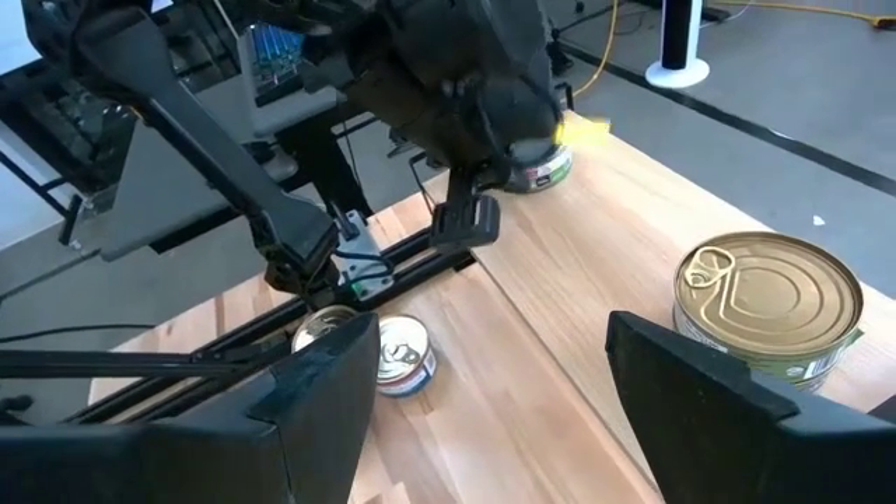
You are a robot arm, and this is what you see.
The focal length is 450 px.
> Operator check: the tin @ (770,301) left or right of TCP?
Hmm, right.
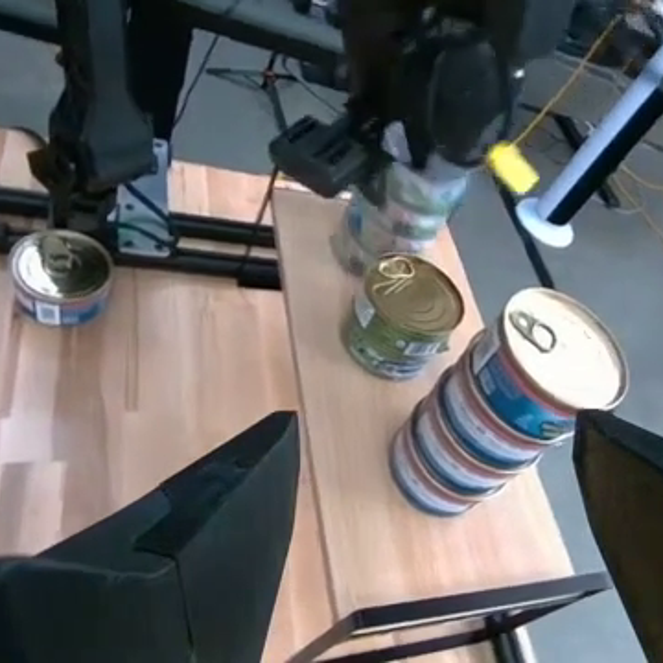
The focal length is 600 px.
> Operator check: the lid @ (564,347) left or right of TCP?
Hmm, right.
